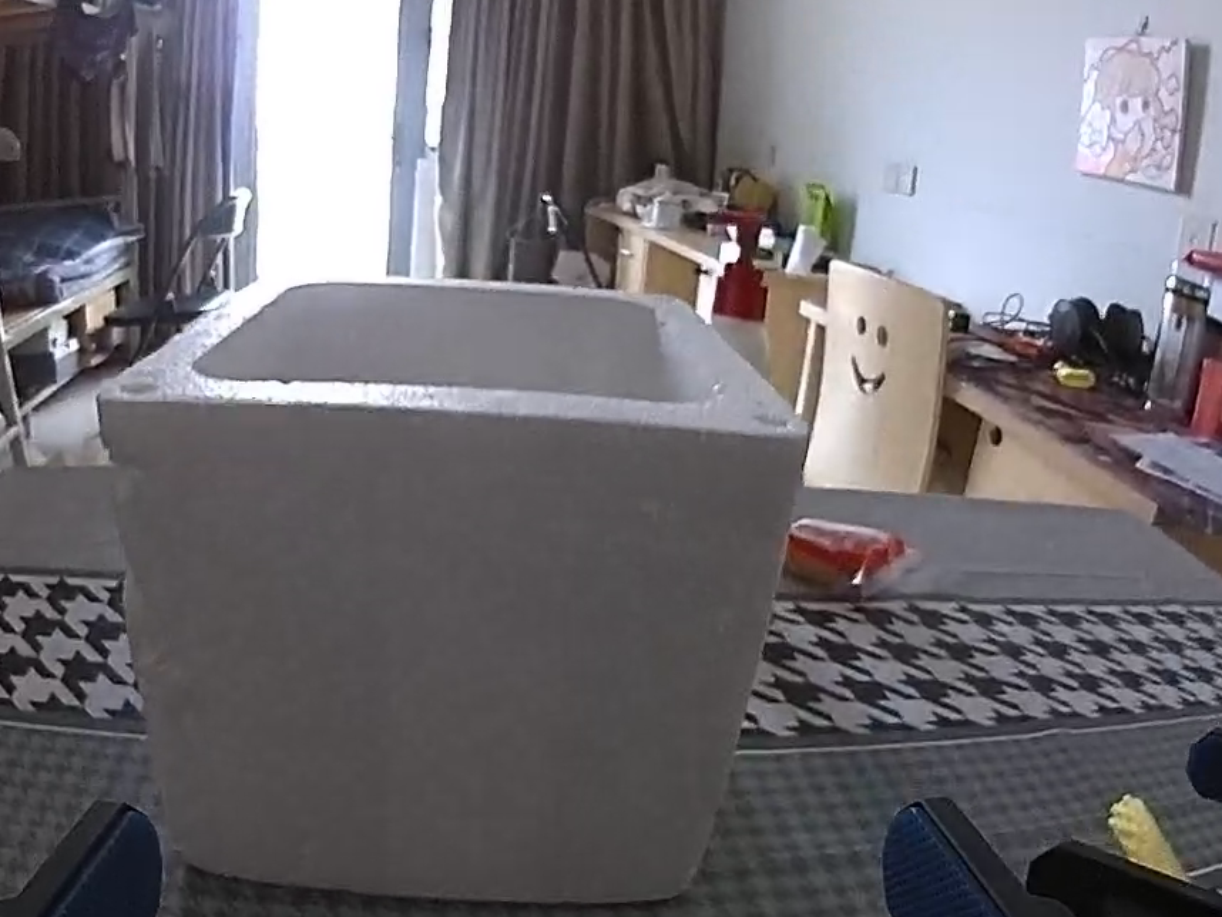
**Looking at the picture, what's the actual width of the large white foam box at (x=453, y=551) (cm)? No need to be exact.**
16 cm

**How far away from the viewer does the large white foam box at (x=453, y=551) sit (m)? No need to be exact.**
0.20 m

